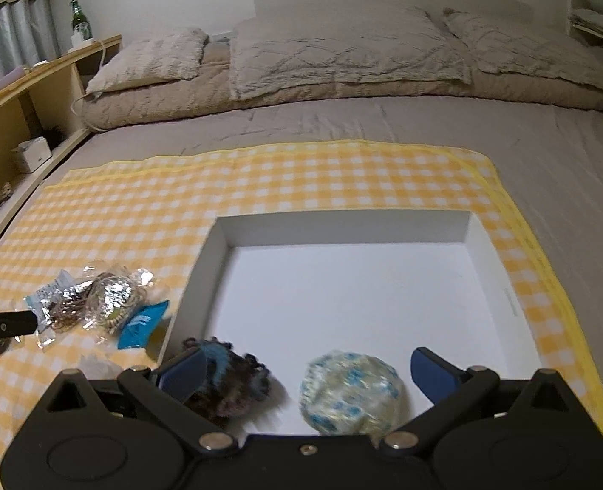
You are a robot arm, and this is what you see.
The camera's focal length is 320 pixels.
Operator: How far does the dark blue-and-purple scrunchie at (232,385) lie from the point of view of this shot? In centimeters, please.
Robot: 22.3
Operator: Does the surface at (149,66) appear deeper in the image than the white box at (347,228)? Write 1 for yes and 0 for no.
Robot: 1
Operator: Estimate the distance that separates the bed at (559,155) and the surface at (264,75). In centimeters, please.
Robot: 76.5
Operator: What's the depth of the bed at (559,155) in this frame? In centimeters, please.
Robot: 51.9
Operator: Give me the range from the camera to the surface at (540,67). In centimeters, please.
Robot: 69.2
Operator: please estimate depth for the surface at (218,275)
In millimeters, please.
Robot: 358
